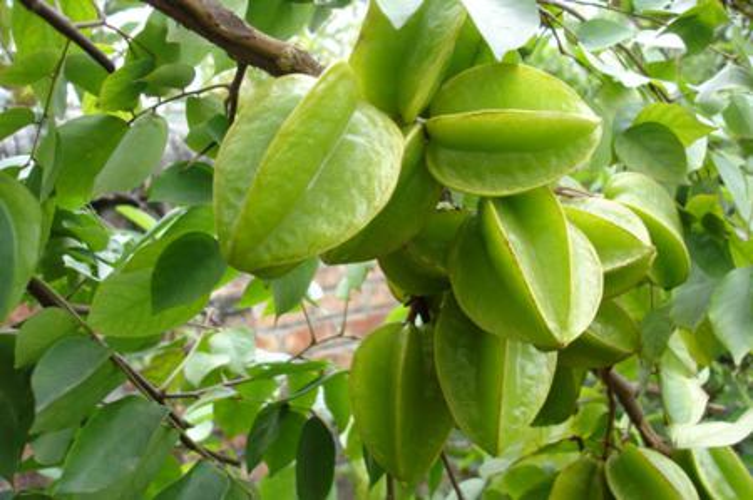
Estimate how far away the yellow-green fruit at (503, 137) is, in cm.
53.2
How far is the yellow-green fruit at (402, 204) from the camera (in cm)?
52.9
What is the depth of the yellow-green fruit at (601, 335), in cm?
63.6
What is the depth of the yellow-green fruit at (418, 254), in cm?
58.1
